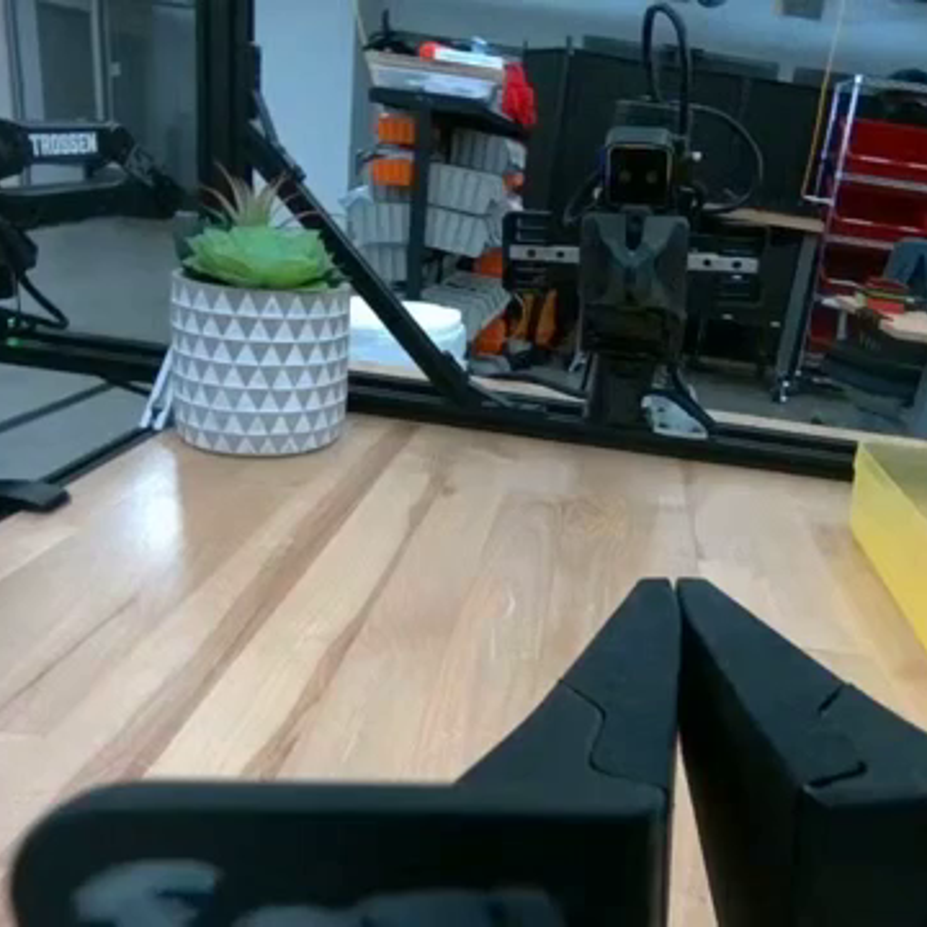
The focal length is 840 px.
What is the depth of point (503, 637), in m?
0.441
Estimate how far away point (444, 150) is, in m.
2.854
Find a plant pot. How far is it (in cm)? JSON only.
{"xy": [261, 338], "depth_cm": 59.2}
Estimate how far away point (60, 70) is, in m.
4.843
